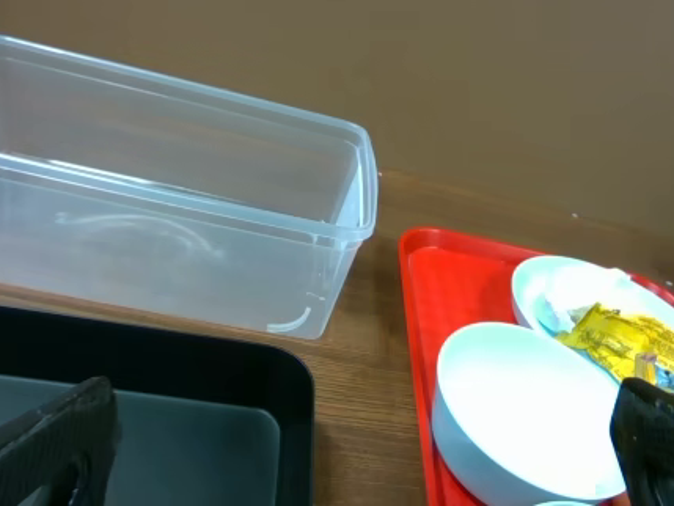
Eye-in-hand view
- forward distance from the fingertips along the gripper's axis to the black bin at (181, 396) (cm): 13.6
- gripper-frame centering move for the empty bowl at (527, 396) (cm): 10.2 right, 17.2 down
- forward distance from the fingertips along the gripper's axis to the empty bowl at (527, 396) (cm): 17.5
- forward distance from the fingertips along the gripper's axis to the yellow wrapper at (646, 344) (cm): 21.6
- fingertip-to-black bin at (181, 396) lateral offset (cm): 10.2 left
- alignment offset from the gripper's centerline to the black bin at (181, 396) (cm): 10.2 left, 13.4 down
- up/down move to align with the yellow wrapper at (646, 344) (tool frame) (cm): 16.4 down
